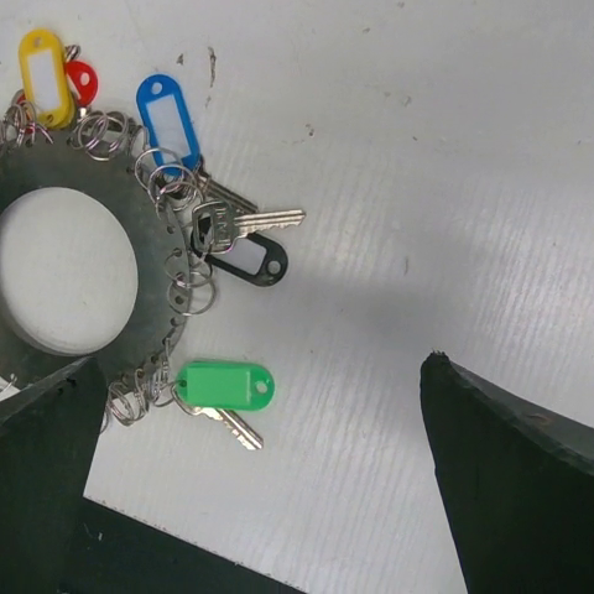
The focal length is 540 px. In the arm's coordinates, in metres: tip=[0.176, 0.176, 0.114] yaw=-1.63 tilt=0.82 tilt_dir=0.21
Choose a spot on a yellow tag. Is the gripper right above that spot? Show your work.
Yellow tag: pixel (40, 52)
Going straight down, the gripper lands at: (322, 320)
Offset right in the picture ≈ -0.139 m
Offset up in the picture ≈ 0.128 m
Picture right, in the arm's axes = (cos(yaw), sin(yaw)) = (cos(-1.63), sin(-1.63)) = (-0.059, -0.998)
Picture up, in the arm's axes = (-sin(yaw), cos(yaw)) = (0.998, -0.059)
Move = offset right · picture right + offset up · picture up = -0.139 · (-0.059, -0.998) + 0.128 · (0.998, -0.059) = (0.136, 0.131) m
New position = tip + move = (0.176, 0.176) + (0.136, 0.131) = (0.312, 0.307) m
Length of the move = √(0.136² + 0.131²) = 0.189 m
Lined up (within 0.02 m)? 0.189 ≥ 0.02, so no
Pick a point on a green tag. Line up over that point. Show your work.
Green tag: pixel (219, 384)
Going straight down, the gripper lands at: (322, 320)
Offset right in the picture ≈ -0.048 m
Offset up in the picture ≈ -0.032 m
Picture right, in the arm's axes = (cos(yaw), sin(yaw)) = (cos(-1.63), sin(-1.63)) = (-0.059, -0.998)
Picture up, in the arm's axes = (-sin(yaw), cos(yaw)) = (0.998, -0.059)
Move = offset right · picture right + offset up · picture up = -0.048 · (-0.059, -0.998) + (-0.032) · (0.998, -0.059) = (-0.029, 0.050) m
New position = tip + move = (0.176, 0.176) + (-0.029, 0.050) = (0.147, 0.226) m
Length of the move = √((-0.029)² + 0.050²) = 0.058 m
Lined up before the move (within 0.02 m)? 0.058 ≥ 0.02, so no
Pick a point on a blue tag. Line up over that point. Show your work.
Blue tag: pixel (161, 99)
Going straight down, the gripper lands at: (322, 320)
Offset right in the picture ≈ -0.076 m
Offset up in the picture ≈ 0.103 m
Picture right, in the arm's axes = (cos(yaw), sin(yaw)) = (cos(-1.63), sin(-1.63)) = (-0.059, -0.998)
Picture up, in the arm's axes = (-sin(yaw), cos(yaw)) = (0.998, -0.059)
Move = offset right · picture right + offset up · picture up = -0.076 · (-0.059, -0.998) + 0.103 · (0.998, -0.059) = (0.107, 0.070) m
New position = tip + move = (0.176, 0.176) + (0.107, 0.070) = (0.283, 0.246) m
Length of the move = √(0.107² + 0.070²) = 0.128 m
Lined up before the move (within 0.02 m)? 0.128 ≥ 0.02, so no
